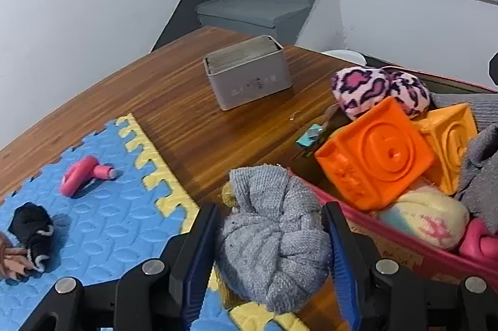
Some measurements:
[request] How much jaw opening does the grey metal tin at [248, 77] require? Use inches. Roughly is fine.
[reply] roughly 4 in
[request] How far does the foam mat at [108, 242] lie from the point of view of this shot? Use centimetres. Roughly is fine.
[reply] roughly 24 cm
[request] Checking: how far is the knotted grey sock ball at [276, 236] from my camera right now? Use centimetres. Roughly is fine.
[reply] roughly 9 cm
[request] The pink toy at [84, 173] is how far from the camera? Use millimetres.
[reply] roughly 303 mm
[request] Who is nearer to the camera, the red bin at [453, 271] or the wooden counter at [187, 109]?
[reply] the red bin
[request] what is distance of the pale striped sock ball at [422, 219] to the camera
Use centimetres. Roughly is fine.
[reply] roughly 15 cm
